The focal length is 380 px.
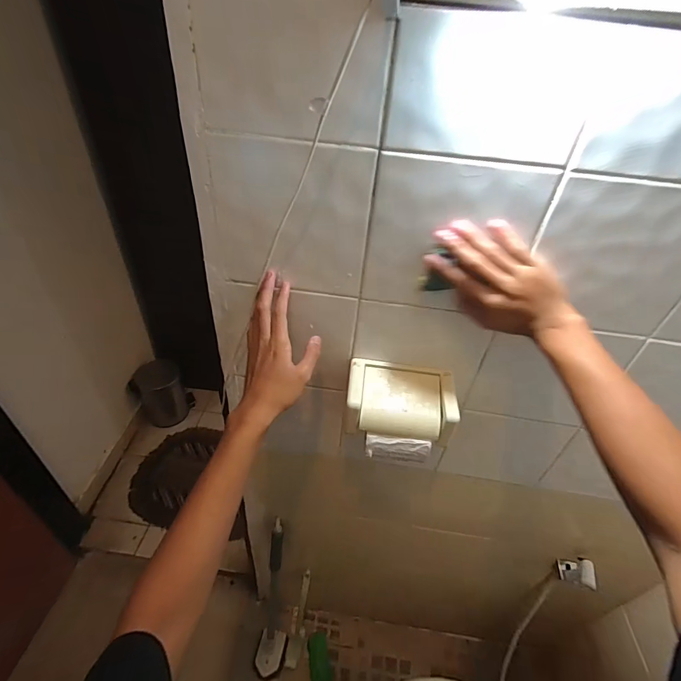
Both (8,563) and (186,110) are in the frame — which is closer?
(186,110)

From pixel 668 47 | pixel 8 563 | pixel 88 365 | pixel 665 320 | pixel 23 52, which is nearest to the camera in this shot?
pixel 668 47

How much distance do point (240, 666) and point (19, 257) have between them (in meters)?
1.564

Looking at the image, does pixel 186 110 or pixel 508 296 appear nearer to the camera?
pixel 186 110

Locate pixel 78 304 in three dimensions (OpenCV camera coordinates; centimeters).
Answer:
(-107.8, -14.9, 154.6)

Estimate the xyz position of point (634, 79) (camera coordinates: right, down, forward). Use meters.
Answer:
(0.272, -0.242, 0.349)

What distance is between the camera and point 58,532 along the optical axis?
4.721 feet

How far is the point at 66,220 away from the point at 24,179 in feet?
0.647

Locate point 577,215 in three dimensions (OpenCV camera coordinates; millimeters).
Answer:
(272, -144, 436)

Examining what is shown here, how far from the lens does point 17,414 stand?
55.26 inches

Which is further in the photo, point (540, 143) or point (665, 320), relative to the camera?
point (665, 320)

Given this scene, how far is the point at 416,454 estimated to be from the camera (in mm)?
574

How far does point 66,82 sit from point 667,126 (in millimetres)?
1650

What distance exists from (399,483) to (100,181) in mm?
1659

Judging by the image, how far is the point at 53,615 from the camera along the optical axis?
139.8 cm

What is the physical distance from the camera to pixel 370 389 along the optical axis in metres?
0.580

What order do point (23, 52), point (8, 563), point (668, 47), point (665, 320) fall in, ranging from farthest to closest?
1. point (8, 563)
2. point (23, 52)
3. point (665, 320)
4. point (668, 47)

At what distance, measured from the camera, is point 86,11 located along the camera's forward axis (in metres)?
1.206

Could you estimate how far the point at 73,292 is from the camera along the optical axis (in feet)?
4.948

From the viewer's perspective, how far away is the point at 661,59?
33.7 cm

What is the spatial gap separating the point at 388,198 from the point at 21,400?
63.96 inches

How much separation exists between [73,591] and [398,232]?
1822 mm

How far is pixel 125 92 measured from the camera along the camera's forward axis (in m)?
1.413
